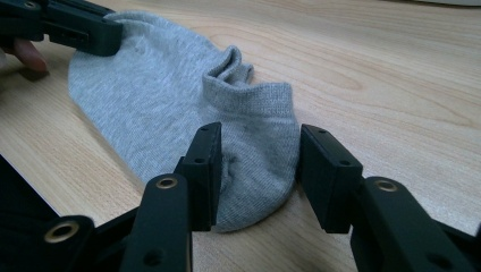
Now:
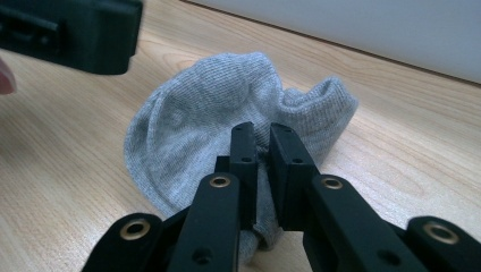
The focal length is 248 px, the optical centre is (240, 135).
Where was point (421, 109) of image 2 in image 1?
[365, 27]
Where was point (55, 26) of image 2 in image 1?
moved
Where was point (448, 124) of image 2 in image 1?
[388, 35]
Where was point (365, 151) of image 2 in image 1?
[314, 63]
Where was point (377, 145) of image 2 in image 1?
[324, 58]
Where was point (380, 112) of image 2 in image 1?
[330, 34]
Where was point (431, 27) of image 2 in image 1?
out of view
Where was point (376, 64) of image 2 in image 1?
out of view
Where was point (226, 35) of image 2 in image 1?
out of view
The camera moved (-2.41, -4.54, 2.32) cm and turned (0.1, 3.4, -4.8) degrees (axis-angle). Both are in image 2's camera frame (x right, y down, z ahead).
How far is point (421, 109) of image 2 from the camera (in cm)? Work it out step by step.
Same point in image 1: (365, 27)
Lens distortion: small
Corrected for the turn = (365, 27) rotated by (-0.1, -3.4, 4.8) degrees = (355, 40)
Parallax in y = 40 - 109 = -69 px
Pixels from centre = 40 - 135 = -95 px
Depth = (focal length * move down - pixels from centre * move ahead) / parallax = (248 * (-4.54) - (-95) * 2.32) / (-69) = (-1125.92 - (-220.4)) / (-69) = -905.52 / (-69) = 13.1 cm
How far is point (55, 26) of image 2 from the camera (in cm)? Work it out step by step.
Same point in image 1: it moved, so can't triangulate
Estimated depth ~ 7.5 cm
